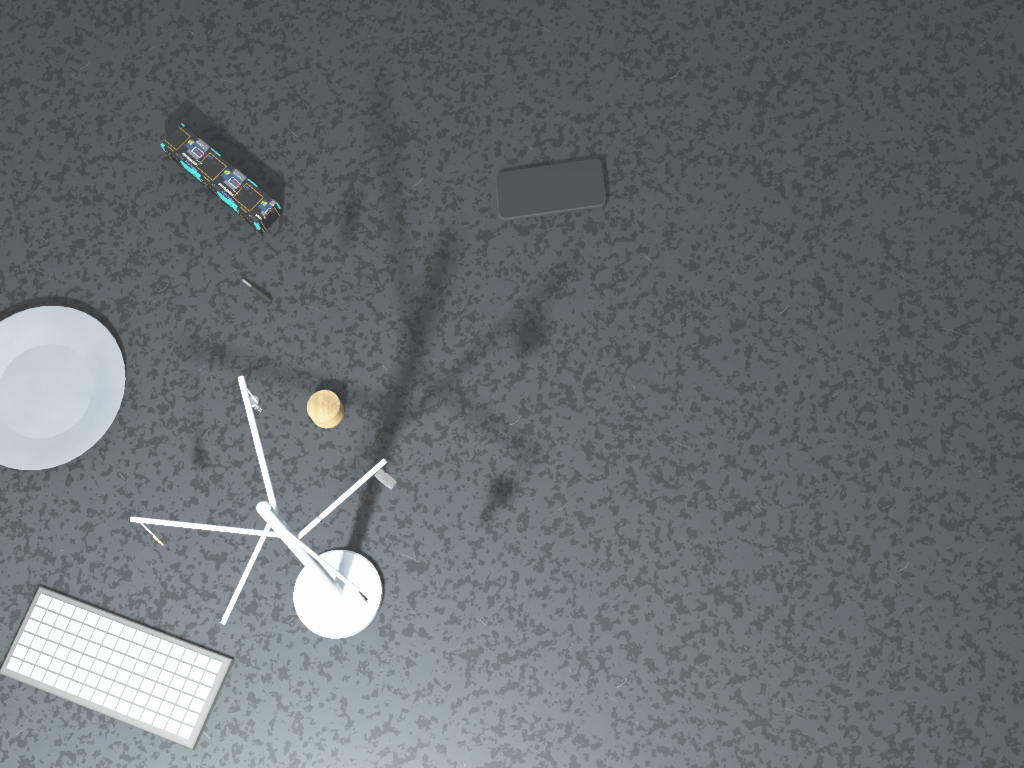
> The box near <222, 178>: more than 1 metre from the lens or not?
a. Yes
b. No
a.
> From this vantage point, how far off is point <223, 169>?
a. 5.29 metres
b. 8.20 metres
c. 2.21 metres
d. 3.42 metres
d.
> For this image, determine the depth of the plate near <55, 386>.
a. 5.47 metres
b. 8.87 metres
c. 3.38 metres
c.
